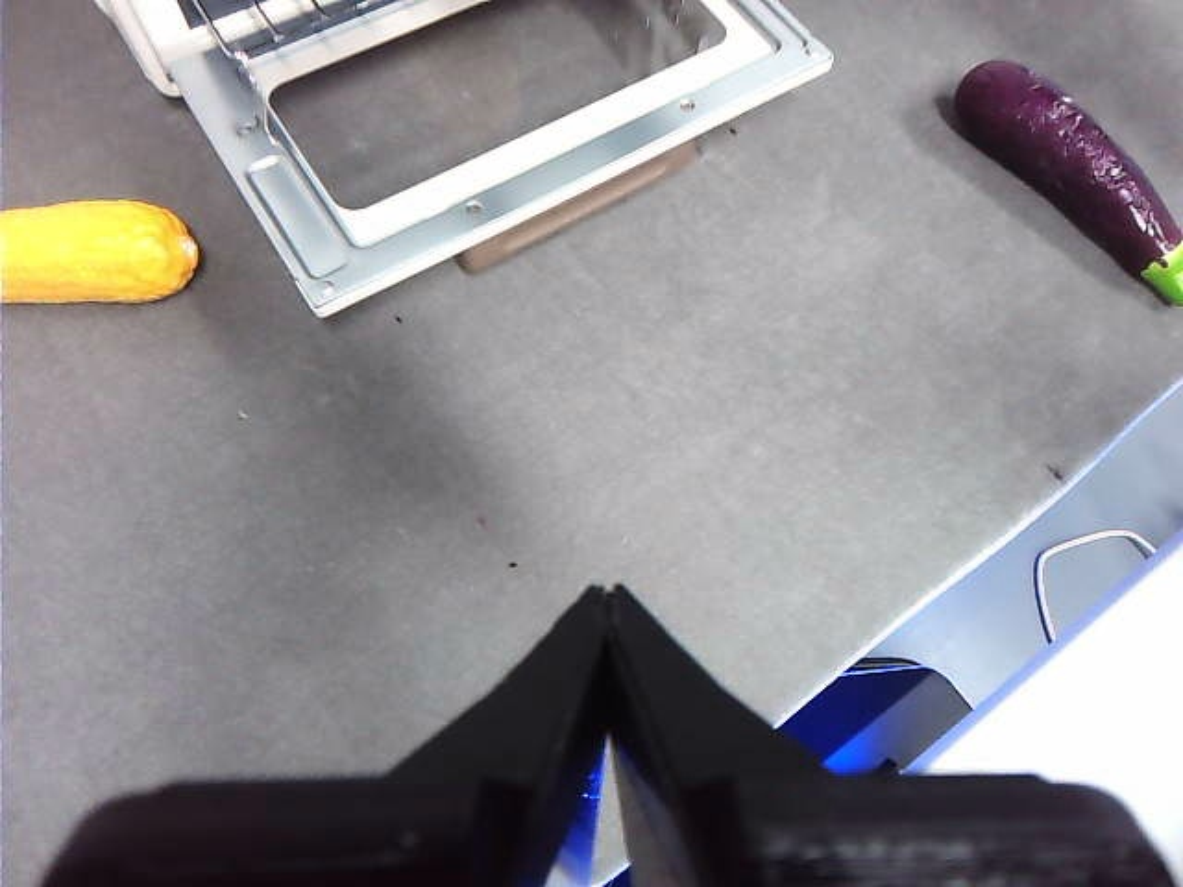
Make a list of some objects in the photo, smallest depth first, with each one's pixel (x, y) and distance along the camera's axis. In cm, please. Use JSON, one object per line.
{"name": "yellow squash", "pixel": [115, 250], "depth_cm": 37.0}
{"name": "purple eggplant", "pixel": [1019, 117], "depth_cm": 45.0}

